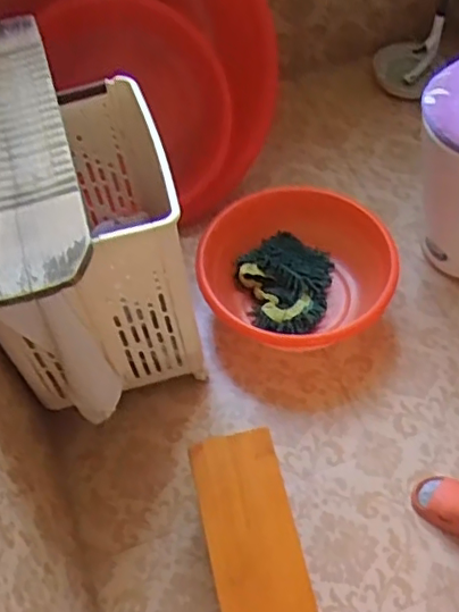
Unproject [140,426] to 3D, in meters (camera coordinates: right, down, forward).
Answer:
(-0.187, 0.259, 1.412)

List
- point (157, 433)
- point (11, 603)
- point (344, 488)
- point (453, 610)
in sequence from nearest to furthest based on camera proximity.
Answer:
point (11, 603) < point (453, 610) < point (344, 488) < point (157, 433)

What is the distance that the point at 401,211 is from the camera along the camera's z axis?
168.2cm

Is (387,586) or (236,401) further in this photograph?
(236,401)

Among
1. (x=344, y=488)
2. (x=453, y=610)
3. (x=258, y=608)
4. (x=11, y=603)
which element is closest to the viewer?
(x=11, y=603)

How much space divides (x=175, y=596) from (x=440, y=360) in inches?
29.53

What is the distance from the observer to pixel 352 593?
1.145 metres

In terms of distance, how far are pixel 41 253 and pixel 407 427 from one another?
2.614 feet

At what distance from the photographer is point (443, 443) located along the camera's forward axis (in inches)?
51.84

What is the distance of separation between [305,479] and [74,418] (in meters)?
0.485

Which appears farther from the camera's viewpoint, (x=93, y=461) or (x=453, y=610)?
(x=93, y=461)

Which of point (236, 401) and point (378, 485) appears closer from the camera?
point (378, 485)

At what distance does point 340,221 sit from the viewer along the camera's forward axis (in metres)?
1.545

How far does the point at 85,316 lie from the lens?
115.2cm

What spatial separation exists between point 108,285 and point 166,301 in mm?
124

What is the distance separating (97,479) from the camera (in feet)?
4.376

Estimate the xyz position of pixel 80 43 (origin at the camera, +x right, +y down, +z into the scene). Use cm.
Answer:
(-35.9, -63.7, 175.1)

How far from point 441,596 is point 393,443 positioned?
31.7 centimetres

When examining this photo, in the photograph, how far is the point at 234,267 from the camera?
1534 mm

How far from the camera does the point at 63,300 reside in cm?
108.5

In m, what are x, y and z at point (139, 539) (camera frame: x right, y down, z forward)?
(-0.171, 0.449, 1.246)

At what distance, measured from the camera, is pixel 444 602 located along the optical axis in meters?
1.122

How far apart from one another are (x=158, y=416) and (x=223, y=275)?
0.351 metres
